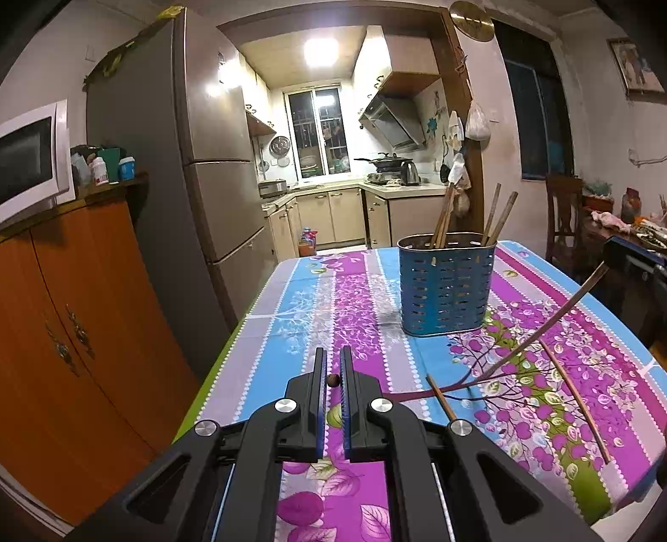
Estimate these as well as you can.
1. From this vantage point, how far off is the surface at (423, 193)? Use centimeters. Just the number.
167.6
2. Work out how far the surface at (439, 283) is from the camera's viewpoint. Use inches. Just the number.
13.6
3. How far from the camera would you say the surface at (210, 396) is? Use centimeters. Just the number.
31.4
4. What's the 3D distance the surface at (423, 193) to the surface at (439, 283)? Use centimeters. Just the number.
151.7
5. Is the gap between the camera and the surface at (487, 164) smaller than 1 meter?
no
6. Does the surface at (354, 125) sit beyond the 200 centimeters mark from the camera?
yes
